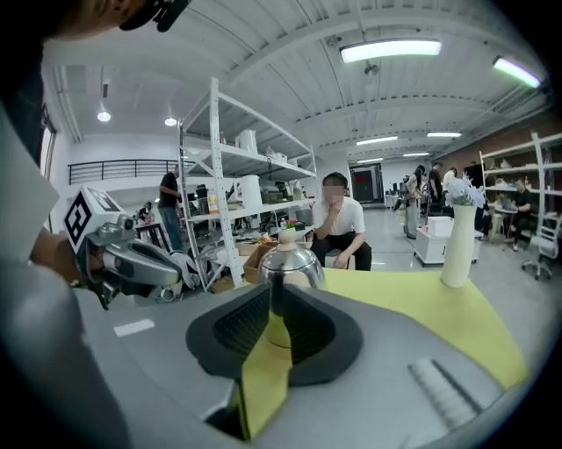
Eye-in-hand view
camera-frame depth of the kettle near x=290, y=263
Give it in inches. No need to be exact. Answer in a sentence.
The range from the camera to the kettle near x=290, y=263 is 8 in.
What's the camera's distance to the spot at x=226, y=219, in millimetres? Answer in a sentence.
The spot at x=226, y=219 is at a depth of 740 mm.
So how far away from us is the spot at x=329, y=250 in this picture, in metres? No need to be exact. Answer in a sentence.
The depth of the spot at x=329, y=250 is 1.34 m.
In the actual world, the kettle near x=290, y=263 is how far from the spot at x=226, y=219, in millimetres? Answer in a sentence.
The kettle near x=290, y=263 and the spot at x=226, y=219 are 633 mm apart.
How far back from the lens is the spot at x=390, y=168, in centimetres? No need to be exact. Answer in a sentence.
From the lens, the spot at x=390, y=168 is about 441 cm away.
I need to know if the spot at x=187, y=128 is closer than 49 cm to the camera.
no
